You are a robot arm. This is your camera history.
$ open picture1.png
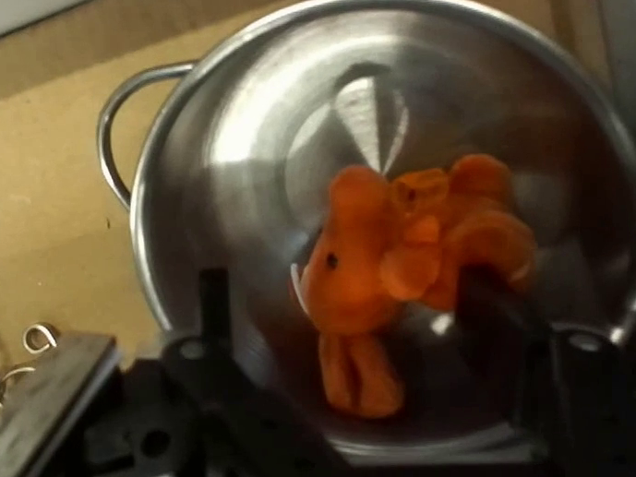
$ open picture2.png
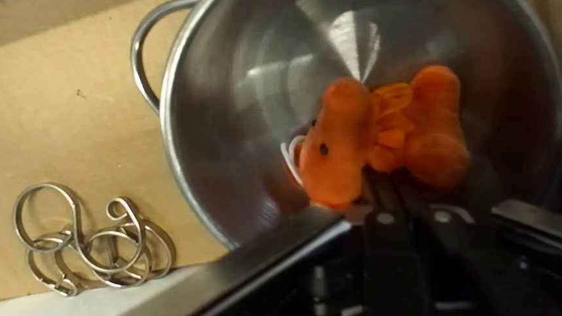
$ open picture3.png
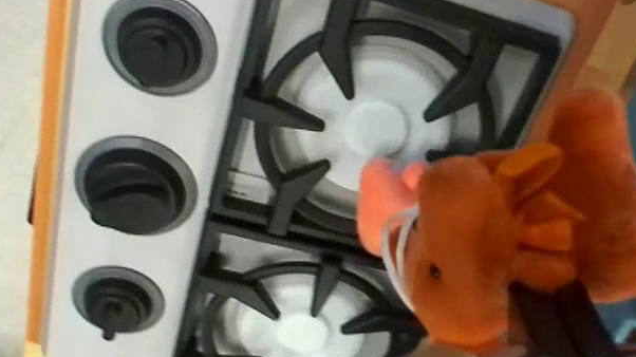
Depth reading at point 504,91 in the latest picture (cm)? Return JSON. {"answer_cm": 36.3}
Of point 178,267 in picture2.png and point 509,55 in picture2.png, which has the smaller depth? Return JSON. {"answer": "point 509,55 in picture2.png"}
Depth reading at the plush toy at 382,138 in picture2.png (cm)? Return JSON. {"answer_cm": 15.7}
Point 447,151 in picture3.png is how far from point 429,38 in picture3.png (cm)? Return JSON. {"answer_cm": 6.2}
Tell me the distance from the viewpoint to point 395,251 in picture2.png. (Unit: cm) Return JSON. {"answer_cm": 10.7}
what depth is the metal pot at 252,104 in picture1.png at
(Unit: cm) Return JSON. {"answer_cm": 19.6}
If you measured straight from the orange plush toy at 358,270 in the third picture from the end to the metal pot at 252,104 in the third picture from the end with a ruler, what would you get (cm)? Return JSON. {"answer_cm": 5.9}
